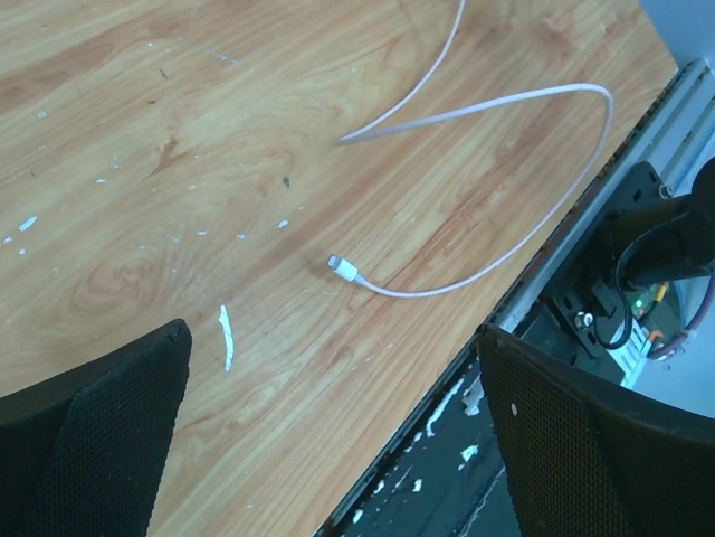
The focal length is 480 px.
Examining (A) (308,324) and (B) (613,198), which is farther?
(B) (613,198)

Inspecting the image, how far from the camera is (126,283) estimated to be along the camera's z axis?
229 mm

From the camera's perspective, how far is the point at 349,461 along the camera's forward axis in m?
0.27

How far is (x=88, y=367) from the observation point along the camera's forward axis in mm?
103

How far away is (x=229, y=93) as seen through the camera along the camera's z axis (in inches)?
10.74

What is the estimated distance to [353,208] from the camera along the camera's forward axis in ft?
0.98

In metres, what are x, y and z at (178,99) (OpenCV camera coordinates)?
(-0.098, -0.092, 0.257)

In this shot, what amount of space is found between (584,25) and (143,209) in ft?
1.43

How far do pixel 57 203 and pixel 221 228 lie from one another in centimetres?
7.9

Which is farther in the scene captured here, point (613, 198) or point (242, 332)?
point (613, 198)

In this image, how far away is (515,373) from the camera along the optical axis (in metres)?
0.12

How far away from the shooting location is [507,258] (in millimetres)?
358

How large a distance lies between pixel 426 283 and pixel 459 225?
0.173 feet

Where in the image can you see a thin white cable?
(476,111)

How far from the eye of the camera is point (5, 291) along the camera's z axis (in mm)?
204

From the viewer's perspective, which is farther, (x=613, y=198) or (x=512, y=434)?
(x=613, y=198)

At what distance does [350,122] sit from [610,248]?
0.24 metres

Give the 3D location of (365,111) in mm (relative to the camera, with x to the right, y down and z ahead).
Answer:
(5, -103, 318)
